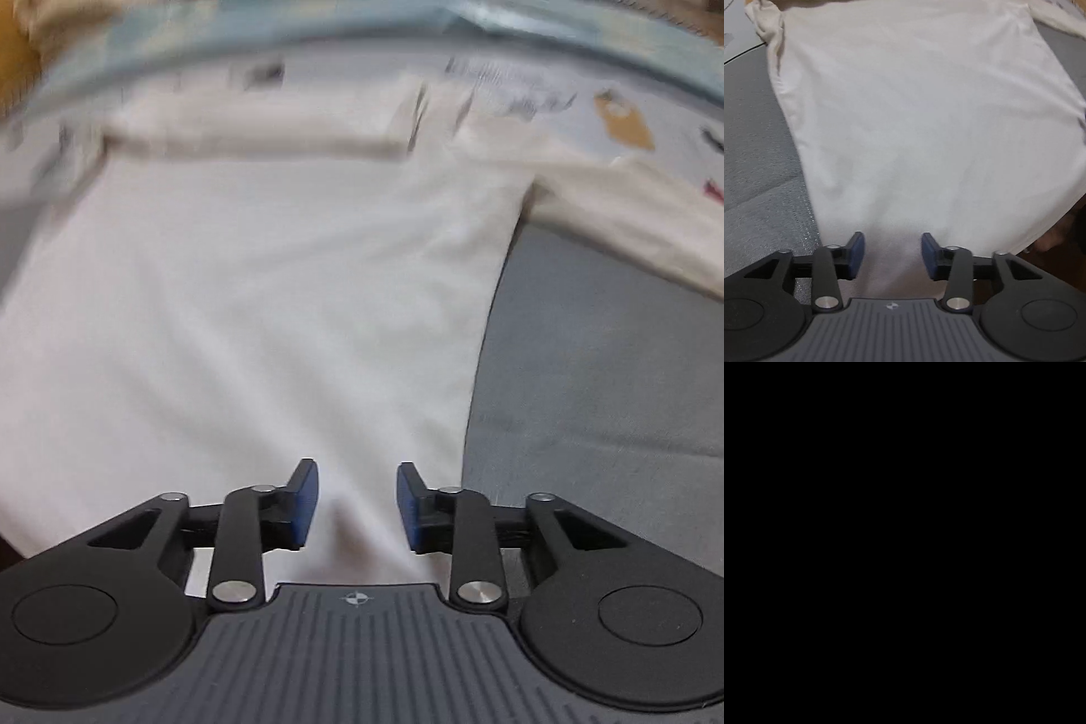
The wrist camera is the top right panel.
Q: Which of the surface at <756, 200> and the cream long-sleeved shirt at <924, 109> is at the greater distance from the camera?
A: cream long-sleeved shirt at <924, 109>
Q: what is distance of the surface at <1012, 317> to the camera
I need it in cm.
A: 5.1
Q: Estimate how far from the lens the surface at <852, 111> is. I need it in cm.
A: 20.5
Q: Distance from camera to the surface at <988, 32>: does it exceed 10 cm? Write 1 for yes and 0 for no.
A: 1
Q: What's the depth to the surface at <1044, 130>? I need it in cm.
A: 25.4
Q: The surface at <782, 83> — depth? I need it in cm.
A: 19.7
